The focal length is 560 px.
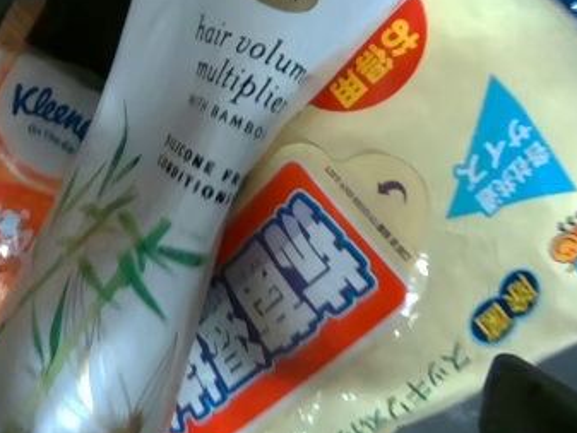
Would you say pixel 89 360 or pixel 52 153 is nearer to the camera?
pixel 89 360

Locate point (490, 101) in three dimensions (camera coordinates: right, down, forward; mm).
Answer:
(43, -25, 128)

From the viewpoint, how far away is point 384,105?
127 millimetres

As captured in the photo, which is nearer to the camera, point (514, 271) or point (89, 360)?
point (89, 360)

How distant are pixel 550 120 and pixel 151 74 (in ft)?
0.287

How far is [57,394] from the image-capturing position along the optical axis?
101mm

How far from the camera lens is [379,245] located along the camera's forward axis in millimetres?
131

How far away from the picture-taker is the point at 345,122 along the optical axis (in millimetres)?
129

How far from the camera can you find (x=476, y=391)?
5.66 inches

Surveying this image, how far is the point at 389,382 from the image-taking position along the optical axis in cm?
13.7

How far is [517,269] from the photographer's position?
0.136m

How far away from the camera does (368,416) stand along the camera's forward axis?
5.44 inches

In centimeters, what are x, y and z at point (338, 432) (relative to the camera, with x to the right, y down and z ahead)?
(1.1, 5.1, 13.9)

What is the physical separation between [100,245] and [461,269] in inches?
3.20

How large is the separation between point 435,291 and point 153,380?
0.067 m

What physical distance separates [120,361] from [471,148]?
8.7 cm

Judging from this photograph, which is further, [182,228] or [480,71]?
[480,71]

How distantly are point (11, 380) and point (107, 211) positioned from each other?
39 millimetres

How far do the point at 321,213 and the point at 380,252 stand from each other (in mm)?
16

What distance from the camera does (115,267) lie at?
9.6cm

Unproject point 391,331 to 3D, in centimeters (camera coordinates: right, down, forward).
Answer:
(2.3, 2.6, 13.4)
